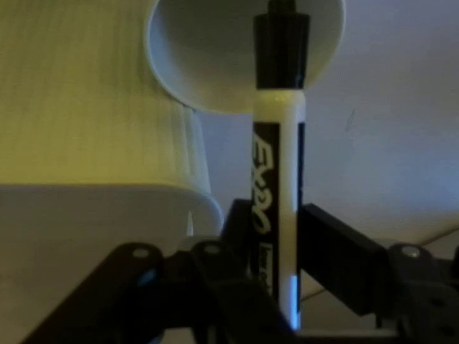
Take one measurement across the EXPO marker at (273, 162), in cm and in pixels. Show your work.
Real size ~ 1.6 cm
Opposite edges: (252, 162), (302, 164)
Size in the image = sqrt((302 - 252)**2 + (164 - 162)**2) = 50 px
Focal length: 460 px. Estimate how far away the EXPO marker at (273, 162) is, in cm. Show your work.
Distance from the camera = focal length * real size / size in the image = 460 * 1.6 / 50 = 14.7 cm
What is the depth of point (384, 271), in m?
0.115
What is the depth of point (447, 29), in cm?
31.7
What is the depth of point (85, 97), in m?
0.207
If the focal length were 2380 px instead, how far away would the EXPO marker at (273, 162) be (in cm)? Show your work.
Distance from the camera = focal length * real size / size in the image = 2380 * 1.6 / 50 = 76.2 cm
